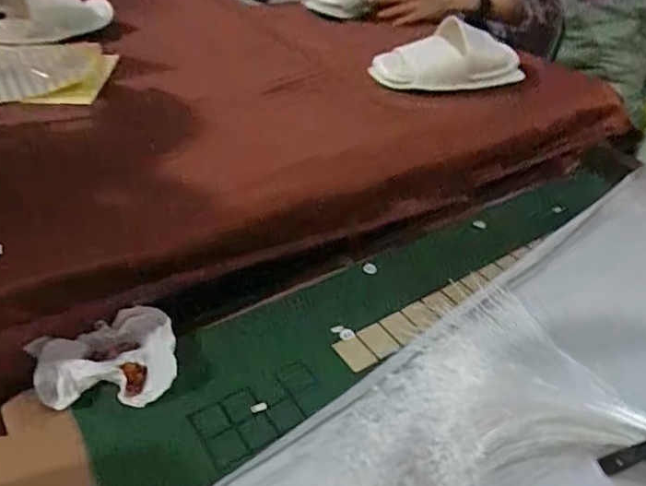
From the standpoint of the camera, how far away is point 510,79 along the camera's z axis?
2.612ft

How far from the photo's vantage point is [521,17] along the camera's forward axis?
1.092 m

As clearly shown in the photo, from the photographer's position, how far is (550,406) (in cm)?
46.8

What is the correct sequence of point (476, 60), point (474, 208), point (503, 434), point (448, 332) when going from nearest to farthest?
point (503, 434) → point (448, 332) → point (474, 208) → point (476, 60)

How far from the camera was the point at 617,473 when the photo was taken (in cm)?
44.0

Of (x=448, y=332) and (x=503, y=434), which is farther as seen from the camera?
(x=448, y=332)

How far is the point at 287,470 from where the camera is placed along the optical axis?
1.393 ft

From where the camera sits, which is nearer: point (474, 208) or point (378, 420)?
point (378, 420)

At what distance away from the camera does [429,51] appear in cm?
77.0

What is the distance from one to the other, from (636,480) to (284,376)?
0.304m

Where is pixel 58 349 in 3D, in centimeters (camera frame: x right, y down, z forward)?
(-23.6, 9.5, 47.7)

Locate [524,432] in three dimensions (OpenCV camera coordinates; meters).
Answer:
(0.168, 0.158, 0.449)

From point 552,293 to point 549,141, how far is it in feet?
0.831

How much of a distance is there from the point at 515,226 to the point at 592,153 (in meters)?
0.181

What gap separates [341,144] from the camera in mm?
692

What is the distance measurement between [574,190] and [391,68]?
0.331m

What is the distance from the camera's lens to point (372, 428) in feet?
1.474

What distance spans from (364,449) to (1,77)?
0.673 meters

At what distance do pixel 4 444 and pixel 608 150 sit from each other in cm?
85.9

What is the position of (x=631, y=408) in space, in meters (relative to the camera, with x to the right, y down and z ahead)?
(0.274, 0.146, 0.477)

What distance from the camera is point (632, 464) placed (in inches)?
17.47

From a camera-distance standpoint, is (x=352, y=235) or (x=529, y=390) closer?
(x=529, y=390)

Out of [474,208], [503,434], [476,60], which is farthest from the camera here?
[476,60]
